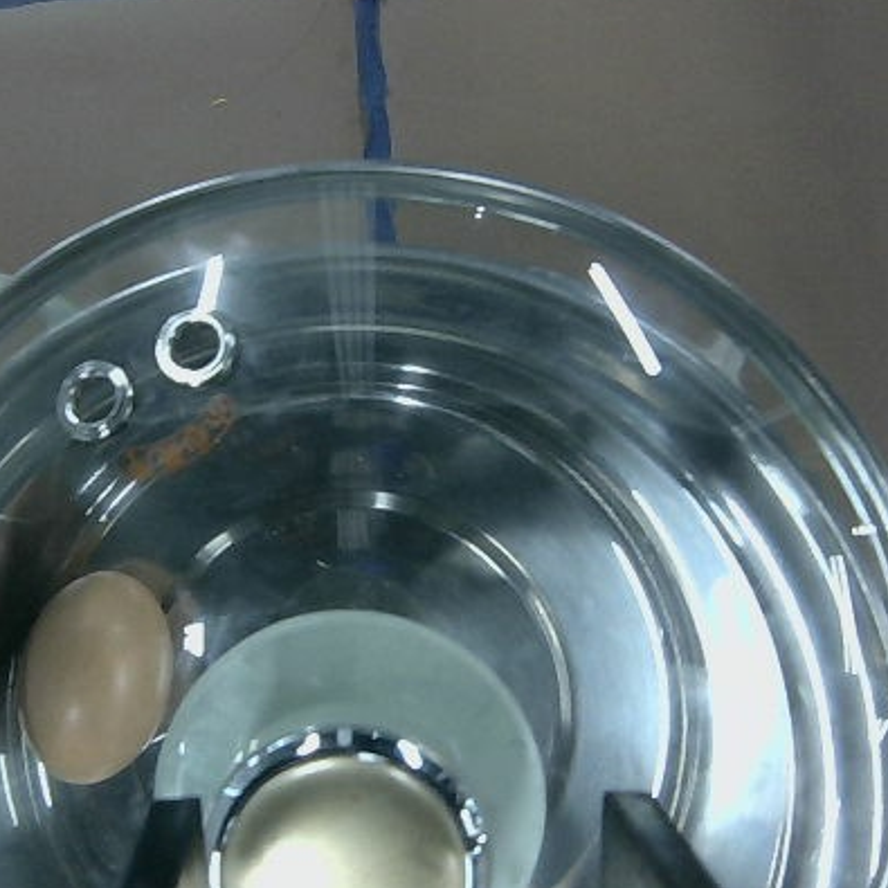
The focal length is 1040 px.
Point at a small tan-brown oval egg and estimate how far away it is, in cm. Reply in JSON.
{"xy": [95, 675], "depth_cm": 28.2}
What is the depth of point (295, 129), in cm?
35.9
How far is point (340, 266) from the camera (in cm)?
22.7
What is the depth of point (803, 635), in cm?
22.5
